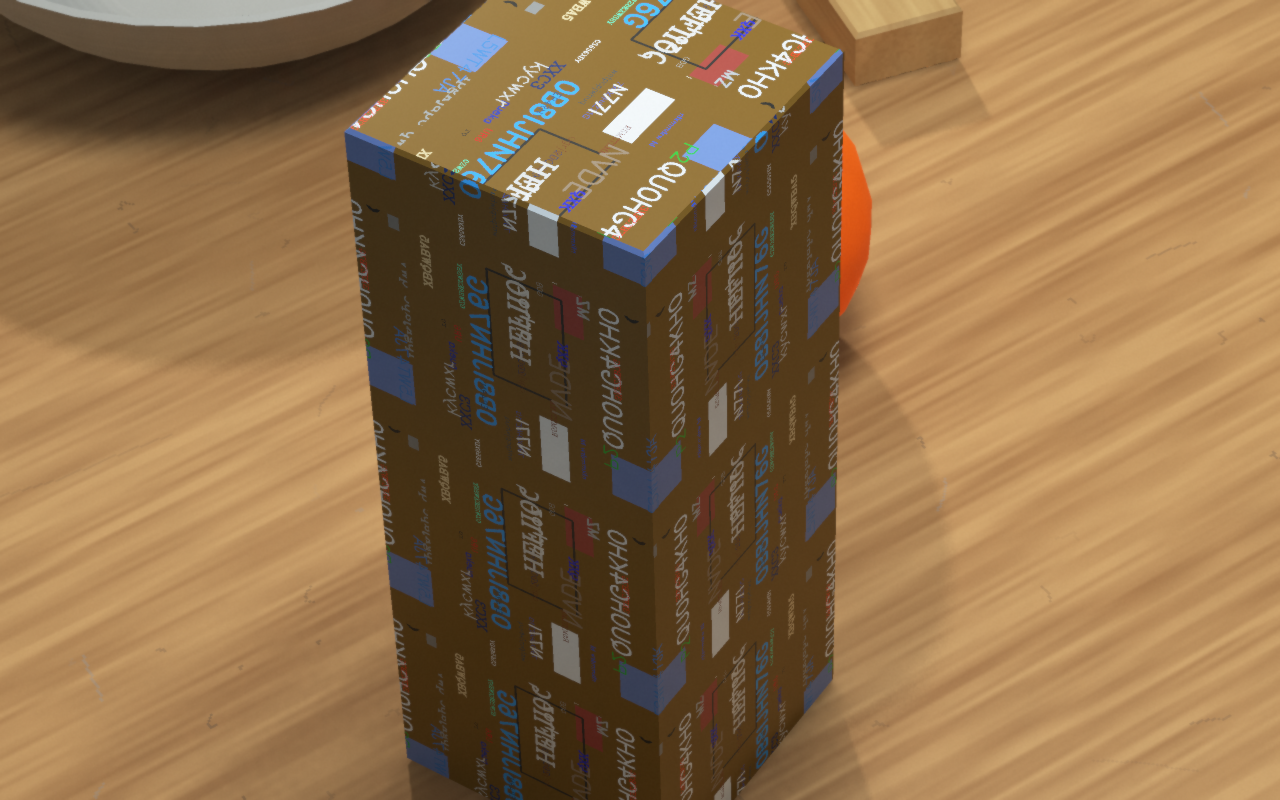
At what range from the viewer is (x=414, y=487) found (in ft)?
2.566

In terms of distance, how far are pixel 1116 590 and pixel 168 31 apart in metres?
0.280

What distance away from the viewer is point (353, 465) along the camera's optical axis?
917 millimetres

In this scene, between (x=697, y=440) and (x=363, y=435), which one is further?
(x=363, y=435)

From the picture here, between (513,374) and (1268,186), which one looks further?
(1268,186)

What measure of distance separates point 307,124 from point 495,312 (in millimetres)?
291

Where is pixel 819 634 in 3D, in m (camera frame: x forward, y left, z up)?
(0.845, -0.040, -0.052)

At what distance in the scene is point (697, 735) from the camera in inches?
31.70

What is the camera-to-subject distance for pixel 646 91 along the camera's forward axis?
728 millimetres

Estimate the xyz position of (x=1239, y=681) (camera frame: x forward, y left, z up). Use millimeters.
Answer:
(861, -135, -64)

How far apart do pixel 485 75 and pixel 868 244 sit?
0.203m

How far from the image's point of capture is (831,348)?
2.585ft

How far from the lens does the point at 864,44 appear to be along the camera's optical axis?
1005 mm

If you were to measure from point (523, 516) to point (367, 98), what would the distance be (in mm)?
275

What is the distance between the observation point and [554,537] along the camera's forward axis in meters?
0.765

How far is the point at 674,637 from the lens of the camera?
2.540 ft

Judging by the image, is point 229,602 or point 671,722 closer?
point 671,722
